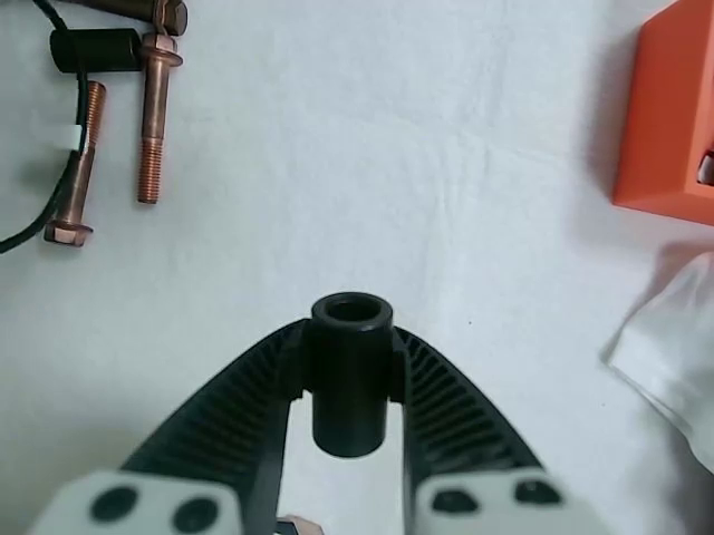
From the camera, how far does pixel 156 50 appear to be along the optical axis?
0.730 feet

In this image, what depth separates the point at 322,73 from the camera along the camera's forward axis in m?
0.248

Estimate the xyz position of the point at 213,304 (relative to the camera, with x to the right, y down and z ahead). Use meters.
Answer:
(-0.073, 0.018, 0.241)

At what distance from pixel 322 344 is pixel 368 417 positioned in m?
0.023

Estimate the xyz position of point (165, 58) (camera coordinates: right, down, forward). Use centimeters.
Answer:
(-9.0, -9.3, 22.5)

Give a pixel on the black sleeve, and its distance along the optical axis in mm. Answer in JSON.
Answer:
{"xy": [350, 385], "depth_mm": 121}

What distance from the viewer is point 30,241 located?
0.229 metres

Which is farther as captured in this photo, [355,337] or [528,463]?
[355,337]

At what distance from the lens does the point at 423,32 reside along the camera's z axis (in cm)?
25.5

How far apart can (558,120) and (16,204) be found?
267 millimetres

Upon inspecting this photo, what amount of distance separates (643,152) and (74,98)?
0.903 feet

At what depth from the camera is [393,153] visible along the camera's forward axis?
25.3 centimetres

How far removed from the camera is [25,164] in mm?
228

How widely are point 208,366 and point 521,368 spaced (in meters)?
0.158

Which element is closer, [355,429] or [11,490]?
[355,429]

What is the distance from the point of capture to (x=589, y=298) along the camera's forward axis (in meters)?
0.270

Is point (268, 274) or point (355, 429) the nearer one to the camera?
point (355, 429)

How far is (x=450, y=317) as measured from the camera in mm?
258
